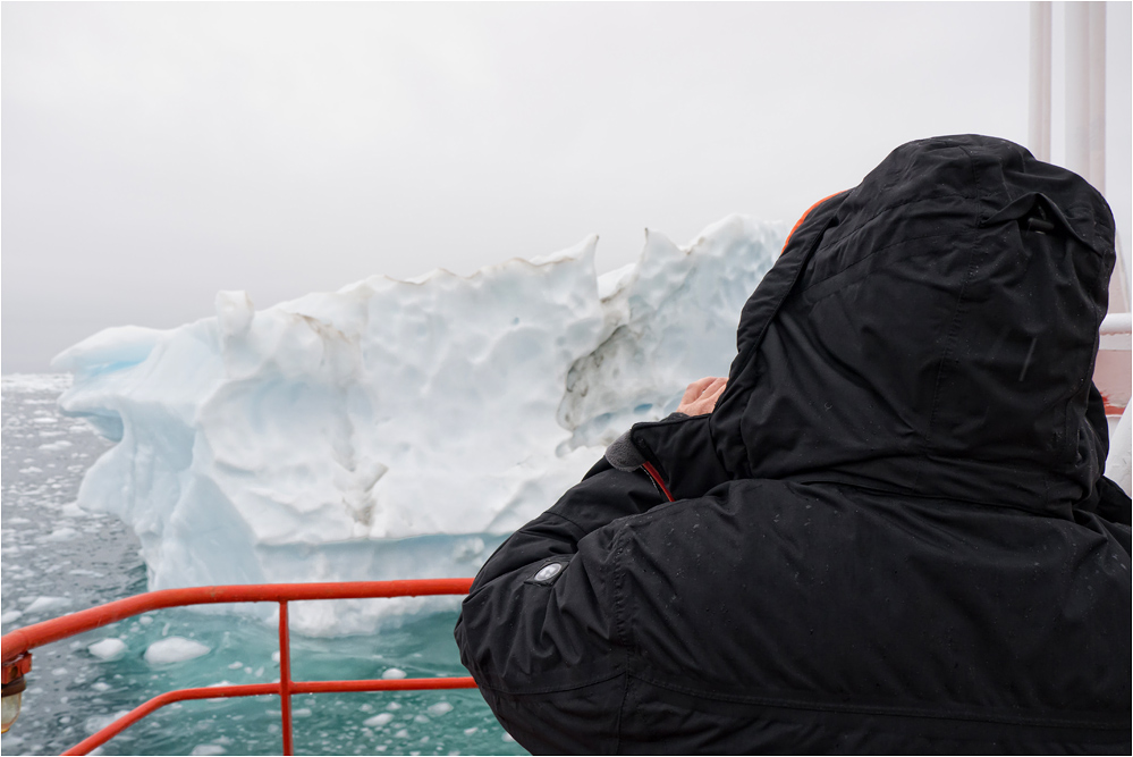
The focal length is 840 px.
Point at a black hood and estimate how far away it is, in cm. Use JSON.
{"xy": [931, 336], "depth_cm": 68.4}
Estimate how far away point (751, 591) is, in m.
0.68
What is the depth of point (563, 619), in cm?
71.0
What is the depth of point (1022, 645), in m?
0.68
